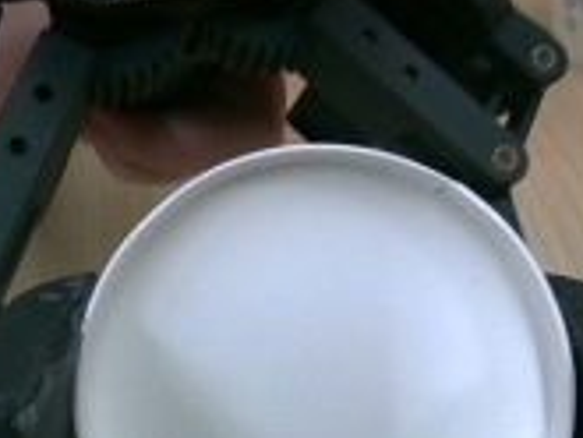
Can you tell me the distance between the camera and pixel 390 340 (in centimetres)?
8.2

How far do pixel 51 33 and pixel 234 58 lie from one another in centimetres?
3.5

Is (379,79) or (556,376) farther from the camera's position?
(379,79)

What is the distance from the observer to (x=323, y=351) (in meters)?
0.08

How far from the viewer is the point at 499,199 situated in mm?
150

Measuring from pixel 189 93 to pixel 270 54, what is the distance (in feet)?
0.08

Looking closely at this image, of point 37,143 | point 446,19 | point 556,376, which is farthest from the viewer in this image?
point 446,19

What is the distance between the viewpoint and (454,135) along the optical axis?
149 mm

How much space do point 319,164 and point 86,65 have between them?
0.07 meters

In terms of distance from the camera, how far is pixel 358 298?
0.08 meters

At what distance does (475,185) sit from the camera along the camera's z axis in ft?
0.49

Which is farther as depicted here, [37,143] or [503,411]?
[37,143]

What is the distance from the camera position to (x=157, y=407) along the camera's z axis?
0.08 m

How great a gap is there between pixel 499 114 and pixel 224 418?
0.376 feet

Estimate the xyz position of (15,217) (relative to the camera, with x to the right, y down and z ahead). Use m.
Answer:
(-0.047, 0.000, 0.129)

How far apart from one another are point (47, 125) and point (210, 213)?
0.06 metres

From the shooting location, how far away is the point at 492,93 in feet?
0.56

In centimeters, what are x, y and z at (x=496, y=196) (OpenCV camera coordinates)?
(3.9, -0.4, 15.0)

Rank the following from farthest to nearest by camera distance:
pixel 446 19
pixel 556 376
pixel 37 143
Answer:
1. pixel 446 19
2. pixel 37 143
3. pixel 556 376

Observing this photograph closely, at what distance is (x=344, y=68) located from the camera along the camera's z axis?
153 millimetres

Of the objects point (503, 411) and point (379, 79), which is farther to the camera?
point (379, 79)

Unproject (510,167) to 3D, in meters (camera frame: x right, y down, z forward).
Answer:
(0.041, -0.009, 0.149)
